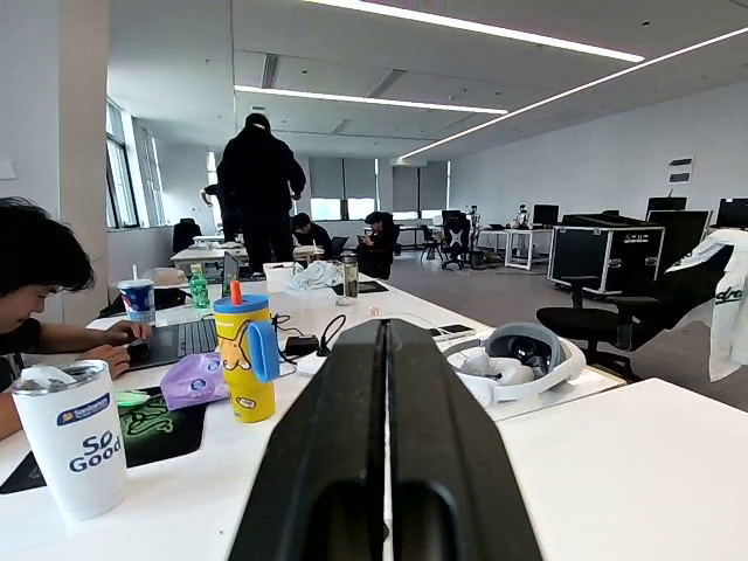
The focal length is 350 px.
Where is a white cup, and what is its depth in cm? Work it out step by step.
Position in the image: (70, 438)
Endpoints: (58, 368), (86, 518)
Size in the image = sqrt((86 - 58)^2 + (518 - 368)^2) = 153 px
Real size ≈ 17.2 cm
Distance from the camera = focal length * real size / size in the image = 350 * 17.2 / 153 = 39.3 cm
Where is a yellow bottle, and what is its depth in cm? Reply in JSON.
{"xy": [247, 364], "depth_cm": 57.0}
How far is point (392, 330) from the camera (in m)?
0.090
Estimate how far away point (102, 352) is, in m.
0.752
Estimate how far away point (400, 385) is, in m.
0.070
